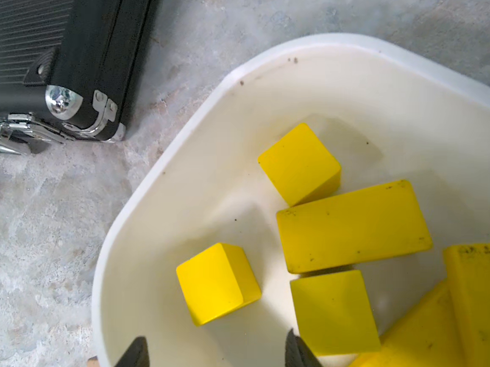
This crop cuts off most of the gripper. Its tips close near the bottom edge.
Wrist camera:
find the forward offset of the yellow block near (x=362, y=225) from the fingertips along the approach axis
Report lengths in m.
0.041 m
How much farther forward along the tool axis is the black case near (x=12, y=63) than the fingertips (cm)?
15.8 cm
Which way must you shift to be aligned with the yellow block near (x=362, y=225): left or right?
Right
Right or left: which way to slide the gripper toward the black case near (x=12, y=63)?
Left
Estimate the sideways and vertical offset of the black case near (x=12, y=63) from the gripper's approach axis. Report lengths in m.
0.145 m to the left and 0.072 m up
